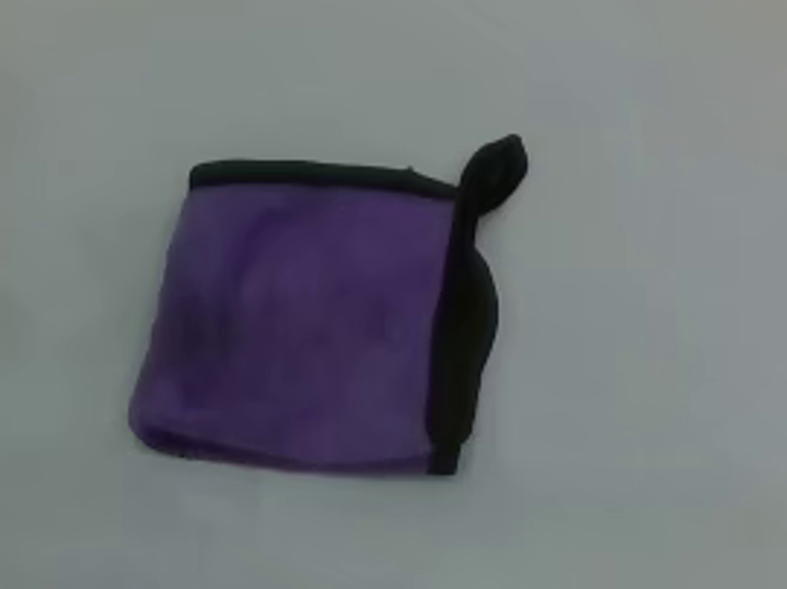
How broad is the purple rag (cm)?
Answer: 11.3 centimetres.
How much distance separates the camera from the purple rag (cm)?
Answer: 59.4 centimetres.
